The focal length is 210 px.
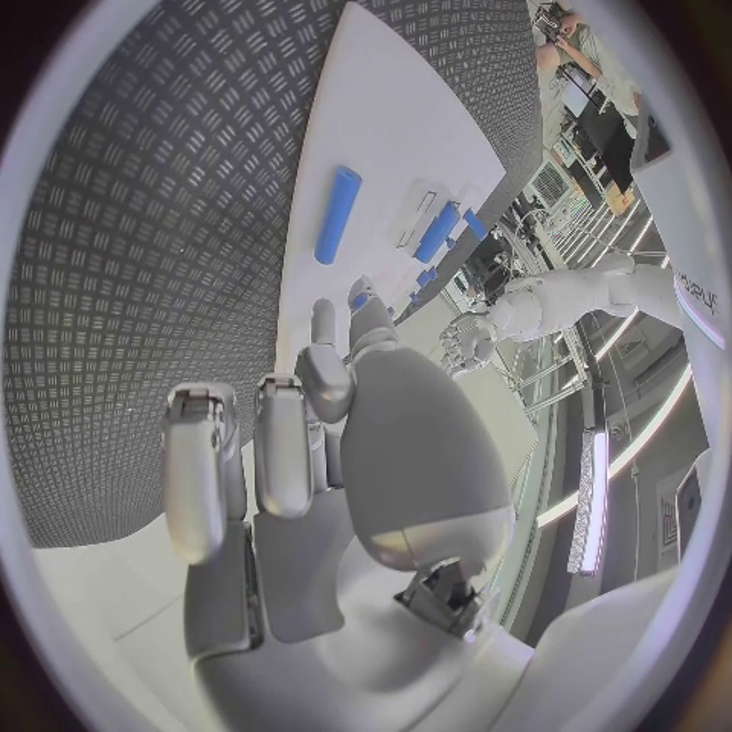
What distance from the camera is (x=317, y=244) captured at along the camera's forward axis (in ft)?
0.393

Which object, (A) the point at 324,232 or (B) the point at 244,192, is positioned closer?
(B) the point at 244,192

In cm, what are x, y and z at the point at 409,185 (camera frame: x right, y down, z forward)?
(4.2, -11.9, 14.3)

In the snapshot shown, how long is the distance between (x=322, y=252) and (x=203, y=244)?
69mm

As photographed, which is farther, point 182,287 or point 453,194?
point 453,194

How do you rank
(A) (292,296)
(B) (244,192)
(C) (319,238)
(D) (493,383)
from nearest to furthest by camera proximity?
1. (B) (244,192)
2. (C) (319,238)
3. (A) (292,296)
4. (D) (493,383)

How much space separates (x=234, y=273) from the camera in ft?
0.345

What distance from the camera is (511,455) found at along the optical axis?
41.78 inches

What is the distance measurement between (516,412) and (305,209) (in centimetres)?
148.0

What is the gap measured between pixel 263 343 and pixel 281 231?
0.329ft

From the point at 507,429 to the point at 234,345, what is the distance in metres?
1.431

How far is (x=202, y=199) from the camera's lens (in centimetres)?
6.2

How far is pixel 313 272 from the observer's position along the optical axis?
6.07 inches

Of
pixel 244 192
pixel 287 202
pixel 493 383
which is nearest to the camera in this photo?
pixel 244 192

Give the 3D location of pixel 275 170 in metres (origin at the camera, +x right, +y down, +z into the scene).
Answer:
(-0.039, -0.075, 0.077)

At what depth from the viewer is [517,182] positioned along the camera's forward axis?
344mm

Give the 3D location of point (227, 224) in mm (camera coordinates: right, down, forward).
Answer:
(-64, -55, 80)

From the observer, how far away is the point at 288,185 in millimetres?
88

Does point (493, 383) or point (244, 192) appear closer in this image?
point (244, 192)

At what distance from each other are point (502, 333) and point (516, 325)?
37 millimetres

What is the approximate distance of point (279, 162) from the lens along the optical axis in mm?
75

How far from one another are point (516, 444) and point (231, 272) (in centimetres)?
153.4

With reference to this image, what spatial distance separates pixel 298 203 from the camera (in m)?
0.097
